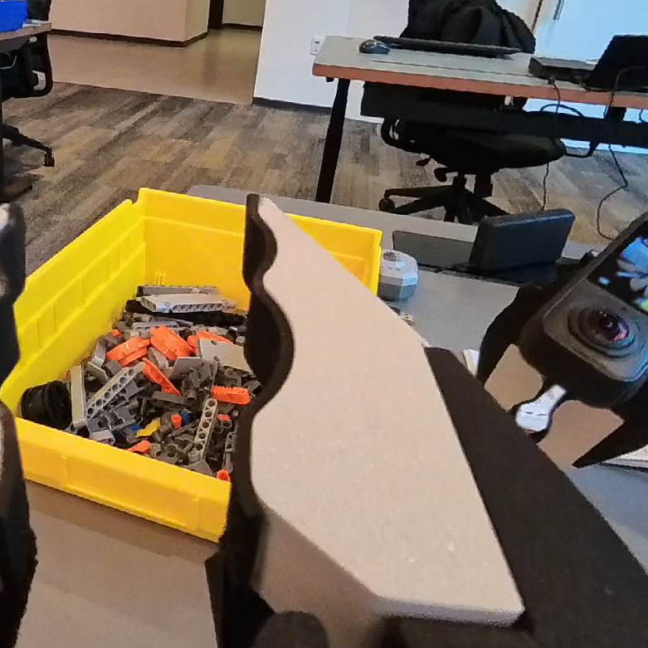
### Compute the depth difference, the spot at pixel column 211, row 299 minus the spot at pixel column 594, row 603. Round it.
around 0.50 meters

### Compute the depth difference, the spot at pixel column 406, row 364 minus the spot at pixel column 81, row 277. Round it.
around -0.37 meters

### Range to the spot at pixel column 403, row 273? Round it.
around 0.69 meters

